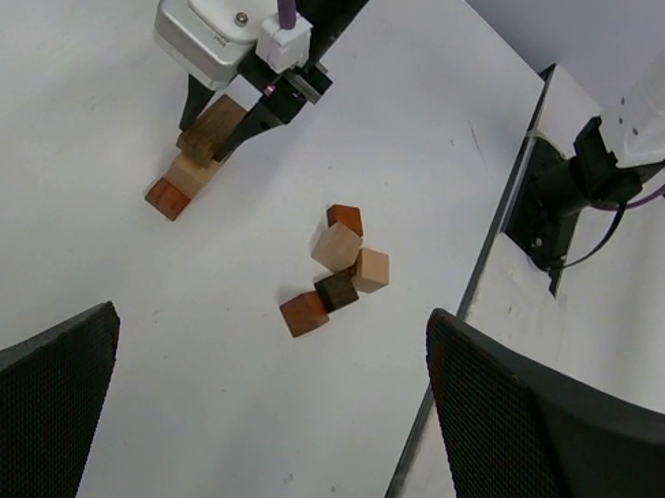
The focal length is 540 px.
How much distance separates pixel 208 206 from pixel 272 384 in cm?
15.7

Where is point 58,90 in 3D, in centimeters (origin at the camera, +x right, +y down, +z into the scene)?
(-22.0, -12.7, 41.1)

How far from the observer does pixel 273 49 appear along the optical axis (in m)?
0.224

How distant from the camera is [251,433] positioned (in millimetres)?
400

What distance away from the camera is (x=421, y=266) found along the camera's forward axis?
55.9cm

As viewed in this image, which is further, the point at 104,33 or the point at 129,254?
the point at 104,33

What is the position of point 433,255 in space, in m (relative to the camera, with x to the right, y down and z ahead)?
(0.106, 0.007, 0.574)

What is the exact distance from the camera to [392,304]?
0.520 m

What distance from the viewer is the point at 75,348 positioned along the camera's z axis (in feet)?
0.382

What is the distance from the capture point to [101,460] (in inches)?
13.33

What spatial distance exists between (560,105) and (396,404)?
0.568 meters

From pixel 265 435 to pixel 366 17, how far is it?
19.95 inches

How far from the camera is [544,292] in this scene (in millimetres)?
650

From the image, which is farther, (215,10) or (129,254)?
(129,254)

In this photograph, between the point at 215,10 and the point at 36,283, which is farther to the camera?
the point at 36,283

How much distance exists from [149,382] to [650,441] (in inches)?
14.12

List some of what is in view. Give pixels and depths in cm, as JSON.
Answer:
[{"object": "tower", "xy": [180, 184], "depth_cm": 41.3}]

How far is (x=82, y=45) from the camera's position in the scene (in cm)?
43.7
